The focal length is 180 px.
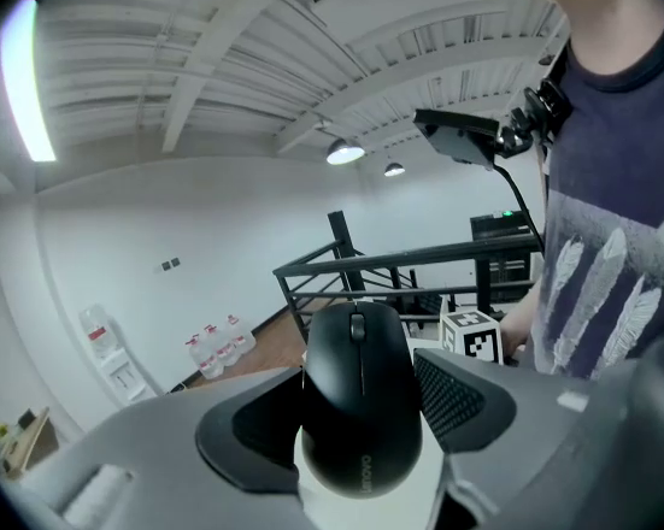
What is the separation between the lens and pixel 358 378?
0.087 meters

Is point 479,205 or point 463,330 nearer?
point 463,330

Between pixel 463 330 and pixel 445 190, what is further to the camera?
pixel 445 190

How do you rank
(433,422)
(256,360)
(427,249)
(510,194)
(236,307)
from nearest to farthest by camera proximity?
1. (433,422)
2. (427,249)
3. (256,360)
4. (236,307)
5. (510,194)

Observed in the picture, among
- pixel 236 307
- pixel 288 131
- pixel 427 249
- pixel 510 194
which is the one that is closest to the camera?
pixel 427 249

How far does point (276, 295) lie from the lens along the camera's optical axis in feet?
9.643

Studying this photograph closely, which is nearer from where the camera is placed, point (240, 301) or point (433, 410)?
point (433, 410)

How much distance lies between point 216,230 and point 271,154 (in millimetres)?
1820

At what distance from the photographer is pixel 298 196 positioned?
3.535 meters

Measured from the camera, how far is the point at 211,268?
222.5 cm

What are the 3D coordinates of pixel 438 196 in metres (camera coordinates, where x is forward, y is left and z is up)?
(4.353, -2.888, 1.914)

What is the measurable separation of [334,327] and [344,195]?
16.610 feet

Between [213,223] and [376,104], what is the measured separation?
335.8 centimetres

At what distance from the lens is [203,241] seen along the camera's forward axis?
2.173 m

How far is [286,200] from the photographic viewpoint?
130.15 inches

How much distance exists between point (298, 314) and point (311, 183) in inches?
125.86

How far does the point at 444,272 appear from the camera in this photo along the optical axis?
168.36 inches

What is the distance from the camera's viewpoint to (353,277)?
2415 millimetres

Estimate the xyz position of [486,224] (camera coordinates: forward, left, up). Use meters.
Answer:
(3.797, -4.065, 1.109)

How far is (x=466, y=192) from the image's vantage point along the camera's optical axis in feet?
12.740

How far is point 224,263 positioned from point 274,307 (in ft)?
3.375

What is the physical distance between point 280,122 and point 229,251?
2.282m

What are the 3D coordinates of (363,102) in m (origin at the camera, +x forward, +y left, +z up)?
(2.034, -0.377, 2.280)
